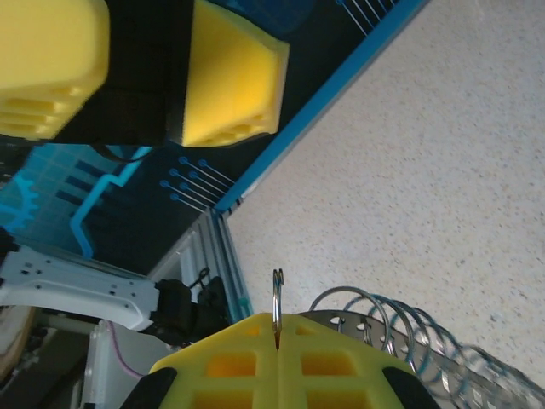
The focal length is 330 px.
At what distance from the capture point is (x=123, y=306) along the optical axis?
45.8 cm

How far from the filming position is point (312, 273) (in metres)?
0.50

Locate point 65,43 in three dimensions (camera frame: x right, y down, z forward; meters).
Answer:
(-0.041, -0.032, 0.065)

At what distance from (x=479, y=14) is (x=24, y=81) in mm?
610

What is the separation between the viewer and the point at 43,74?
66mm

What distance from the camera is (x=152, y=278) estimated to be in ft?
2.89

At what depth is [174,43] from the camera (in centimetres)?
14.3

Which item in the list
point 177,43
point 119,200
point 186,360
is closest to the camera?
point 186,360

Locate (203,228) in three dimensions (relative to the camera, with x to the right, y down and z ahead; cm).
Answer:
(-16.6, 5.0, 79.6)

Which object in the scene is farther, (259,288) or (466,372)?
(259,288)

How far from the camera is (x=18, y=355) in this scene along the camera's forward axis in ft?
5.13

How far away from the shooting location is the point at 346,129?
1.937 ft

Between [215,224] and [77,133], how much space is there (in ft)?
2.15

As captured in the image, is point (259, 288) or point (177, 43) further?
point (259, 288)

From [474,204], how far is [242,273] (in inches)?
15.73

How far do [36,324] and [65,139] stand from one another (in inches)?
87.95

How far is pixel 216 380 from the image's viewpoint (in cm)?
5.9
